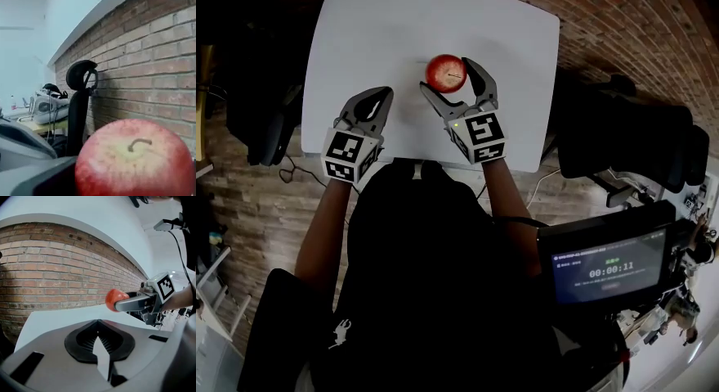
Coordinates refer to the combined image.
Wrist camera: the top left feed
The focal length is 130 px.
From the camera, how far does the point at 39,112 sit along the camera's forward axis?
1066 millimetres

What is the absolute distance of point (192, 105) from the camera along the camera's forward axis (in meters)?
0.363

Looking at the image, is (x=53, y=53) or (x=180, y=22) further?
(x=53, y=53)

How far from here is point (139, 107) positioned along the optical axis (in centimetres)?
60.5

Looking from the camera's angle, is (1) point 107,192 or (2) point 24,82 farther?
(2) point 24,82

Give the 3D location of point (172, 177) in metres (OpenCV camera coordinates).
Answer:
(0.036, 0.042, 0.055)

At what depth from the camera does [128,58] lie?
2.094ft

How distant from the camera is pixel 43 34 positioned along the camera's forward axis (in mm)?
2315

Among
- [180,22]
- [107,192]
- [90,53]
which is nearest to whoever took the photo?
[107,192]

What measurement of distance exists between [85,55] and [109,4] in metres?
0.548

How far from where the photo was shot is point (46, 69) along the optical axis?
2369 mm

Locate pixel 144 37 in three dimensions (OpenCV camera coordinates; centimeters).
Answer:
(19.1, -27.0, 52.7)

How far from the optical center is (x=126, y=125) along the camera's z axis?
0.085m

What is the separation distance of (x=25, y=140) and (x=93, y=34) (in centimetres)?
95.3

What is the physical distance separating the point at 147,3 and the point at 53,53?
4.548 ft

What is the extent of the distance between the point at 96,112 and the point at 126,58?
52.4cm

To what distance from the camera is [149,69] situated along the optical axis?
52.5 cm
